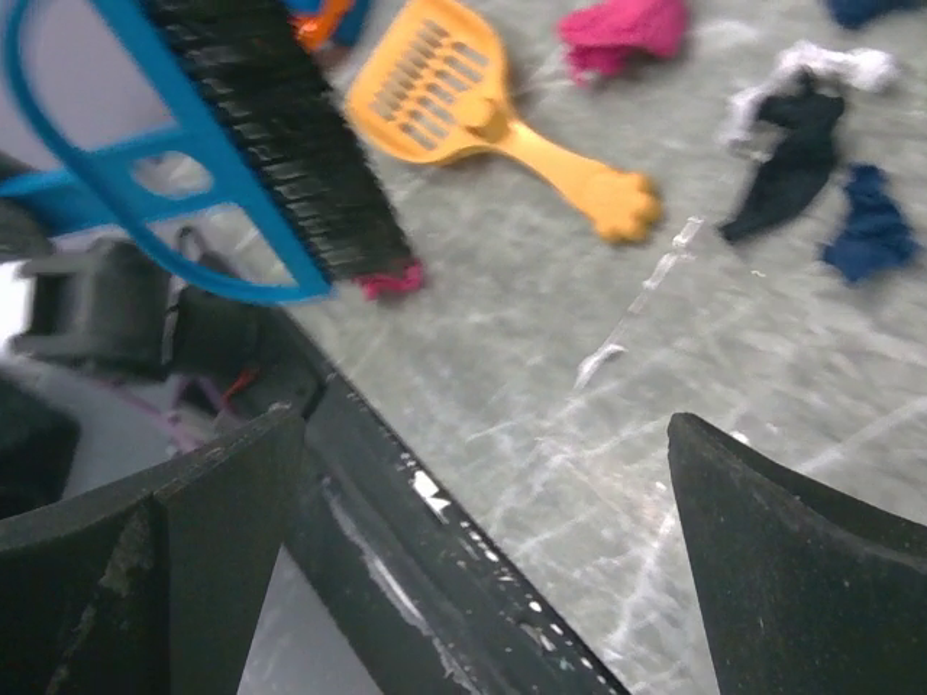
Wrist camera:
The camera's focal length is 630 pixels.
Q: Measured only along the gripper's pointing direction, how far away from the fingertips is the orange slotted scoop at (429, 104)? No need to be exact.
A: The orange slotted scoop at (429, 104): 13 inches.
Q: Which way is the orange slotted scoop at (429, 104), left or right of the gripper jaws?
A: That's left.
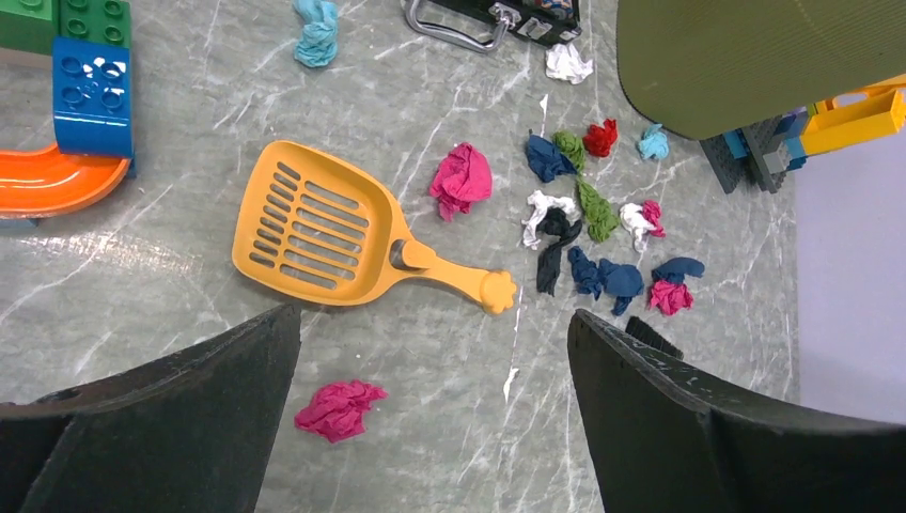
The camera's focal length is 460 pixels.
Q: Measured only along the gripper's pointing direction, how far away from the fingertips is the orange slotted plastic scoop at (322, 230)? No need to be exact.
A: The orange slotted plastic scoop: 6 inches.
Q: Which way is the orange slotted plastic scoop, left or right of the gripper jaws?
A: That's left.
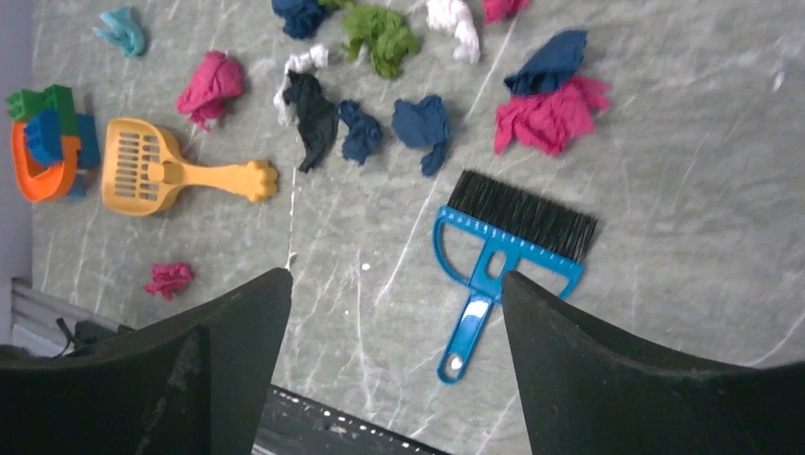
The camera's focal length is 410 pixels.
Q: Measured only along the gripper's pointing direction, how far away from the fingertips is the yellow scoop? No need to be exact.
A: The yellow scoop: 8 inches.
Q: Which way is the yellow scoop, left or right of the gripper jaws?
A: That's left.
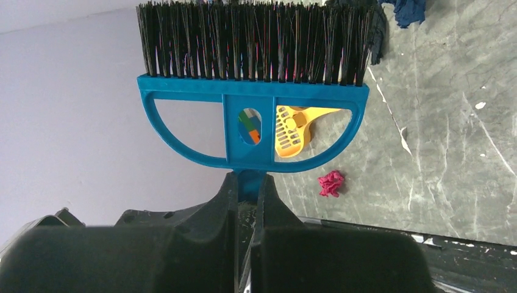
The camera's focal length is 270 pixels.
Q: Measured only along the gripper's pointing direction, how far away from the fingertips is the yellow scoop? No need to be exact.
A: The yellow scoop: 8 inches.
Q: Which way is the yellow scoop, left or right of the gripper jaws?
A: That's right.
